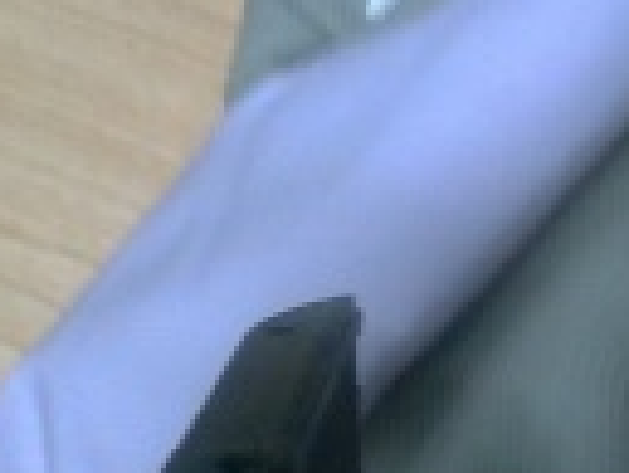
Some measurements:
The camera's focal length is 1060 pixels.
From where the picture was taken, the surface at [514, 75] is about 5.1 inches away.
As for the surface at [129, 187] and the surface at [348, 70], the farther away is the surface at [129, 187].
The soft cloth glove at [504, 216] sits 5.1 inches from the camera.
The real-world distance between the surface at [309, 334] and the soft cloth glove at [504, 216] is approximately 1.8 inches.
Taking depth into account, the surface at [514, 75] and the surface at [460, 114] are 0.3 inches apart.
